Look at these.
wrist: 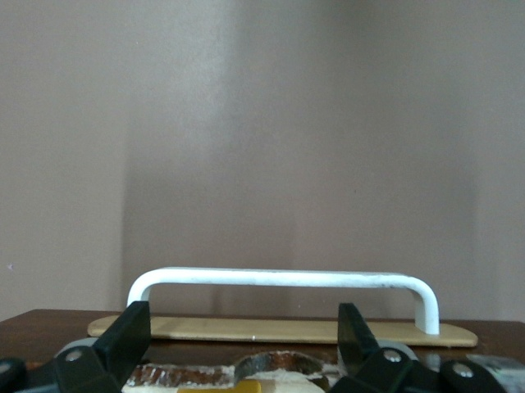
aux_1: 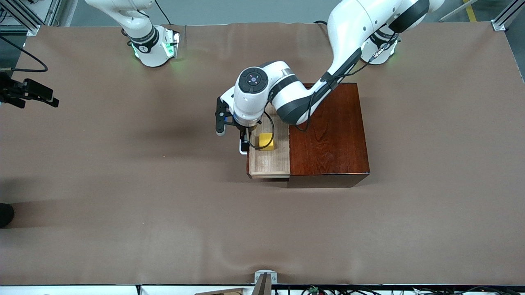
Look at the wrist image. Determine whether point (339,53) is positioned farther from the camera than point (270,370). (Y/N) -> Y
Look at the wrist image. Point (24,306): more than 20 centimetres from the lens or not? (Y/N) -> Y
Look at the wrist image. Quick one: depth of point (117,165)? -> 31.7 centimetres
